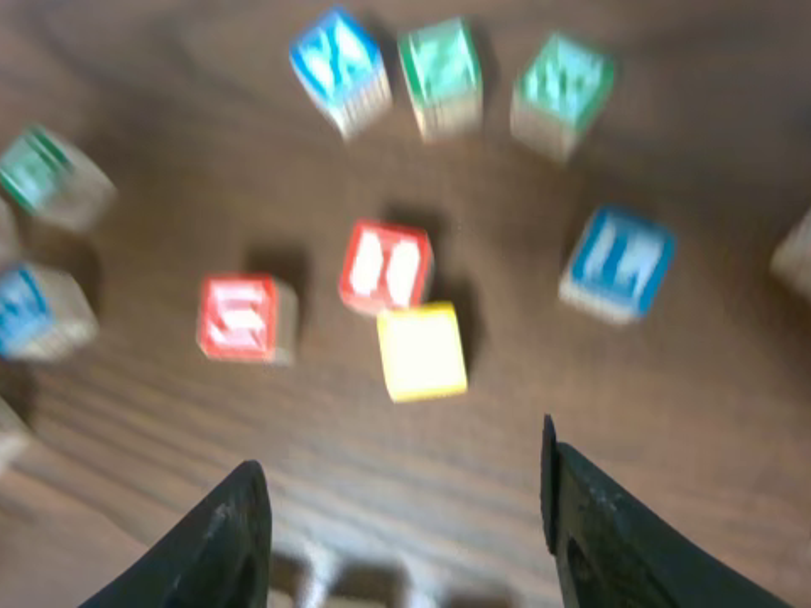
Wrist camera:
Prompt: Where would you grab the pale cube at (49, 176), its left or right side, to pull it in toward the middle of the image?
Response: Right

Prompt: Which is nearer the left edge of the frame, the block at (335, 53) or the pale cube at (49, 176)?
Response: The pale cube

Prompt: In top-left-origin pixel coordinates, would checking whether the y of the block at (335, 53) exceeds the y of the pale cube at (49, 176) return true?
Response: No

